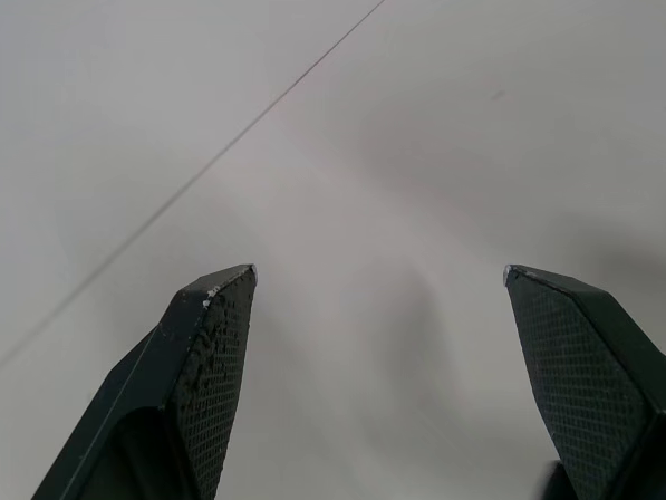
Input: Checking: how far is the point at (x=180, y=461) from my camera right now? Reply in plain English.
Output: The distance between the lens and the point at (x=180, y=461) is 6.2 cm.
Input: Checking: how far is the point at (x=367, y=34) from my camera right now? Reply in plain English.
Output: The distance between the lens and the point at (x=367, y=34) is 18.7 cm.
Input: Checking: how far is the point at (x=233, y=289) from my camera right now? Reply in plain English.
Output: The distance between the lens and the point at (x=233, y=289) is 8.5 cm.
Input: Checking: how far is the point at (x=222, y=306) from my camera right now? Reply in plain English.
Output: The distance between the lens and the point at (x=222, y=306) is 7.7 cm.
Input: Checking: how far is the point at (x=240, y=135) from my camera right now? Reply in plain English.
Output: The distance between the lens and the point at (x=240, y=135) is 20.2 cm.
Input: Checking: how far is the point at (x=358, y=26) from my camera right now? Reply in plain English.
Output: The distance between the lens and the point at (x=358, y=26) is 19.0 cm.
